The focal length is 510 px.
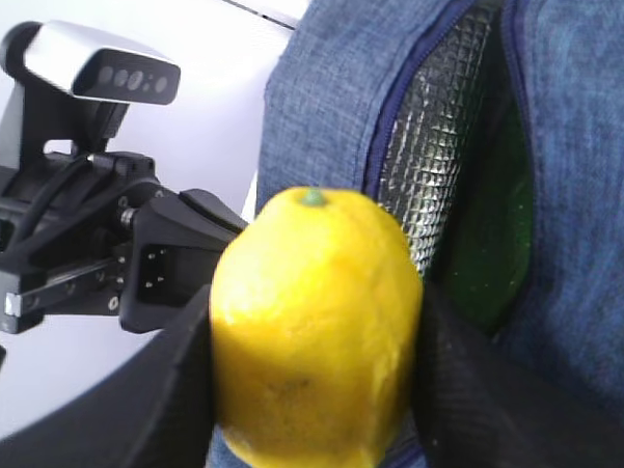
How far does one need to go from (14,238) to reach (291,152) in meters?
0.101

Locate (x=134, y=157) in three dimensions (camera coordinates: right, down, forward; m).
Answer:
(-0.074, -0.032, 0.212)

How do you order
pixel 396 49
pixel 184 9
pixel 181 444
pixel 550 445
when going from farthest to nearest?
pixel 184 9 → pixel 396 49 → pixel 181 444 → pixel 550 445

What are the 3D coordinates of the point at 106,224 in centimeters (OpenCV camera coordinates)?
(-7.6, -0.4, 19.1)

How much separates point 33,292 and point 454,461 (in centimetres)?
13.1

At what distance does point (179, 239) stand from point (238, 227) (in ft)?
0.082

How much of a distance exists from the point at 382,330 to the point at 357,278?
0.011 metres

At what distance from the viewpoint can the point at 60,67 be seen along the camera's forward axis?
186mm

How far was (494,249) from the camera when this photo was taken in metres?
0.194

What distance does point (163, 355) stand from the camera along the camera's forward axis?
9.0cm

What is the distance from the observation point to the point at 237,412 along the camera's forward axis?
0.332 feet

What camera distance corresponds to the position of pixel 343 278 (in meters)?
0.095

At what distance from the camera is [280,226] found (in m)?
0.101

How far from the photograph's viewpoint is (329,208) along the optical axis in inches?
4.07

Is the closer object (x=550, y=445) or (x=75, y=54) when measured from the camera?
(x=550, y=445)

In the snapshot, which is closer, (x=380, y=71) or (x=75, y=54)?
(x=380, y=71)

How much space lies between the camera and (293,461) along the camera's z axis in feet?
0.331

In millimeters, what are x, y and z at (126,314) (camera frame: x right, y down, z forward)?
(-68, 30, 191)

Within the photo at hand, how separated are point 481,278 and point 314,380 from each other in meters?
0.124

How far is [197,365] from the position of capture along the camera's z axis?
0.098 m

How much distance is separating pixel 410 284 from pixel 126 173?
0.143m

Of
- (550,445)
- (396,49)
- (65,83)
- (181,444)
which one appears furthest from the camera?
(65,83)
